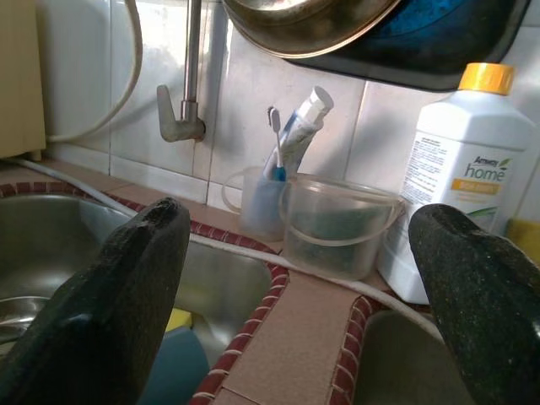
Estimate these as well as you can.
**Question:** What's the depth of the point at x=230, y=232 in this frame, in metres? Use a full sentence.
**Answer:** The distance from the camera to the point at x=230, y=232 is 0.431 m.

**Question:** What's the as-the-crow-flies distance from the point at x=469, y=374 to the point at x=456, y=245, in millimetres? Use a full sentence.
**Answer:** The straight-line distance between the point at x=469, y=374 and the point at x=456, y=245 is 27 mm.

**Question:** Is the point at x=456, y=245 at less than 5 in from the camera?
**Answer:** Yes

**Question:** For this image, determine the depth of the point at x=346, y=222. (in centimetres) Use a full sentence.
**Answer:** Looking through the camera, the point at x=346, y=222 is about 32.2 cm away.

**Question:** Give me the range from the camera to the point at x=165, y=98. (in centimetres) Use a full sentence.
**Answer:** From where the picture was taken, the point at x=165, y=98 is about 41.2 cm away.

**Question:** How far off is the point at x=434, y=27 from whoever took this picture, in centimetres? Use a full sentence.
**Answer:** Relative to the camera, the point at x=434, y=27 sits at a depth of 31.1 cm.

